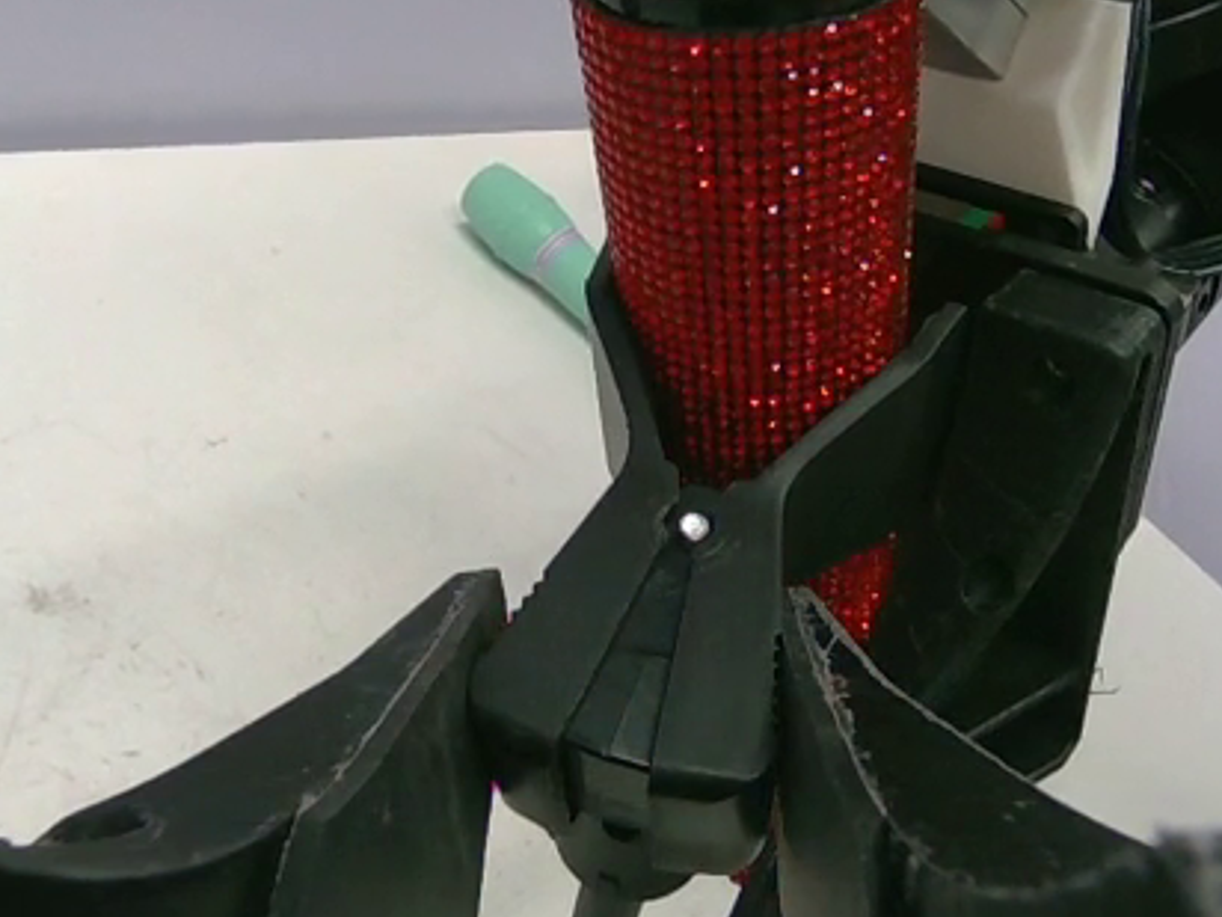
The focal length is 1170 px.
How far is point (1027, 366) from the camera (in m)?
0.168
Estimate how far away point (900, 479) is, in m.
0.170
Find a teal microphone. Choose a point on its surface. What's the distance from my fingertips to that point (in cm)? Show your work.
Where the fingertips would meet: pixel (634, 607), depth ≈ 14.9 cm
Teal microphone: pixel (517, 221), depth ≈ 64.3 cm
Forward = object depth − fingertip depth = 64.3 − 14.9 = 49.4 cm
Right of the fingertips ≈ -8.1 cm
Down from the fingertips ≈ -15.6 cm
Total distance = √(forward² + right² + down²) = √(49.4² + (-8.1)² + (-15.6)²) = 52.4 cm
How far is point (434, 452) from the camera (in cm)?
53.6
